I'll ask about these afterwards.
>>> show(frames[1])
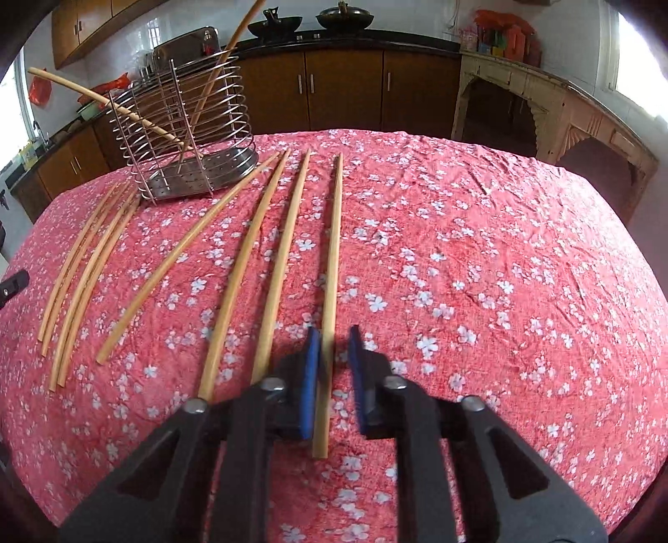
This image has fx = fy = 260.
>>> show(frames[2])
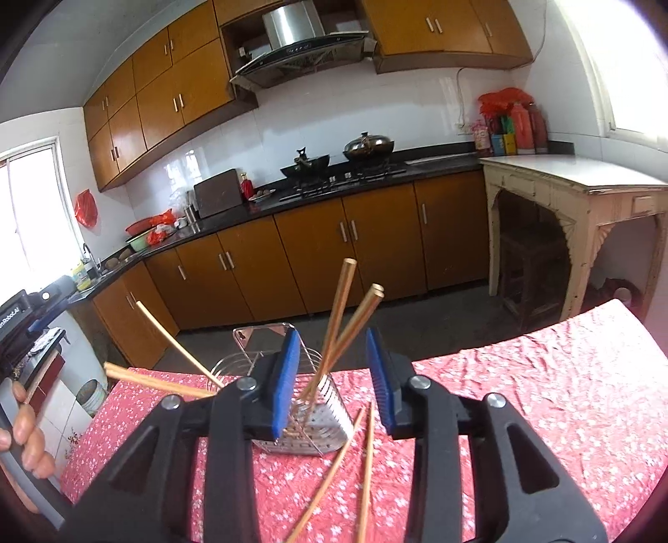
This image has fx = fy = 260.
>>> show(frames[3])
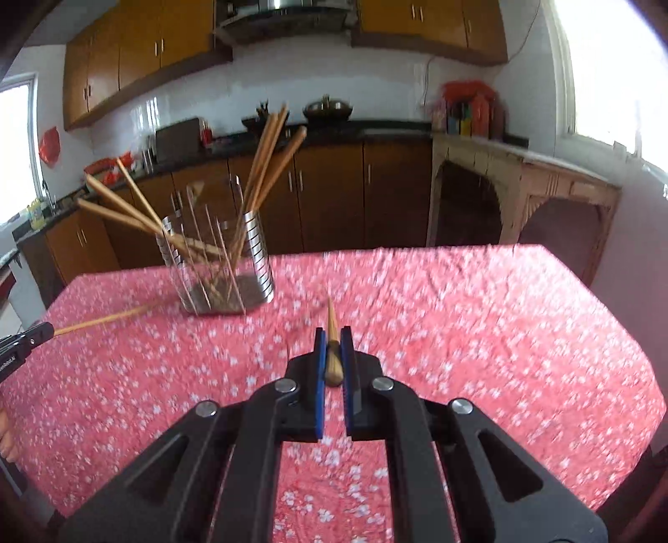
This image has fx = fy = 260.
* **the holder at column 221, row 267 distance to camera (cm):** 29.9
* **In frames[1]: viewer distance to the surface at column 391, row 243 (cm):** 17.3
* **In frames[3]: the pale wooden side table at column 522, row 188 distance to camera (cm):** 60.6
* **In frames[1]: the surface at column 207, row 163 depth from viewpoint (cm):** 23.3
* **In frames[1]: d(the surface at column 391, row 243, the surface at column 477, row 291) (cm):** 6.7
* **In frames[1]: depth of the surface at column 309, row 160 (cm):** 25.0
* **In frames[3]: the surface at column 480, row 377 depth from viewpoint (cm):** 22.5
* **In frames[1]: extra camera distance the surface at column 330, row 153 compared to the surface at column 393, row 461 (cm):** 17.4
